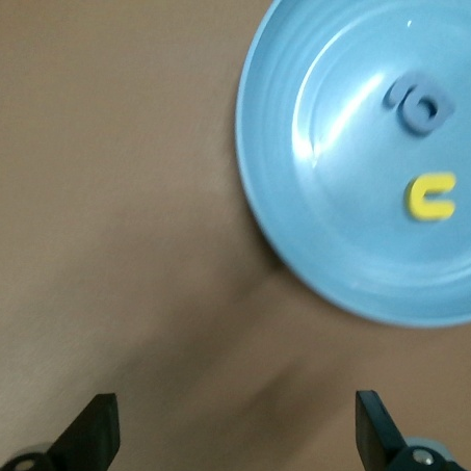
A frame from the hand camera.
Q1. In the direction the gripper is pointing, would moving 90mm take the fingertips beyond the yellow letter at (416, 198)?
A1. yes

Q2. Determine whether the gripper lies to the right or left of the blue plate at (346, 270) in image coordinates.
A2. left

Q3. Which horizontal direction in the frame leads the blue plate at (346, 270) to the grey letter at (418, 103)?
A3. right

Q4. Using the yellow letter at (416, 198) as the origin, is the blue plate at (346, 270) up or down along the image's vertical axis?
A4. down

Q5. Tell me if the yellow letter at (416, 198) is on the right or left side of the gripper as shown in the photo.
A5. right

